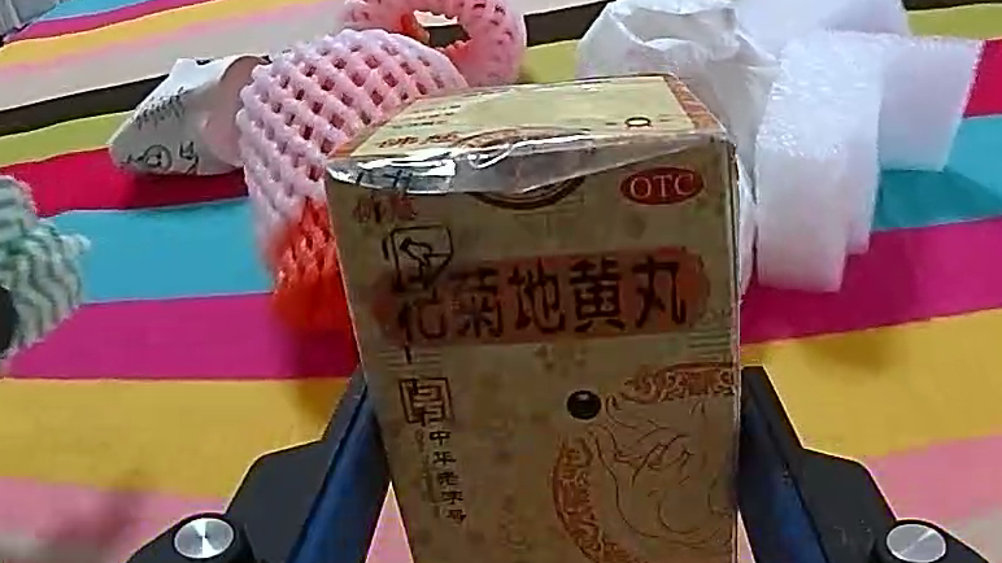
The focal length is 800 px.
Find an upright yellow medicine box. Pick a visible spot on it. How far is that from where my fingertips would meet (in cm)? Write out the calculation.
Where the fingertips would meet: pixel (567, 413), depth ≈ 12.9 cm
Upright yellow medicine box: pixel (556, 372), depth ≈ 10.2 cm
Forward = object depth - fingertip depth = 10.2 - 12.9 = -2.7 cm
Right of the fingertips ≈ -0.2 cm
Down from the fingertips ≈ -1.3 cm
Distance = √(forward² + right² + down²) = √((-2.7)² + (-0.2)² + (-1.3)²) = 3.0 cm
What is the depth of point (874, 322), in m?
0.223
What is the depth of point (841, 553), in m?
0.076
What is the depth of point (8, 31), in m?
2.848
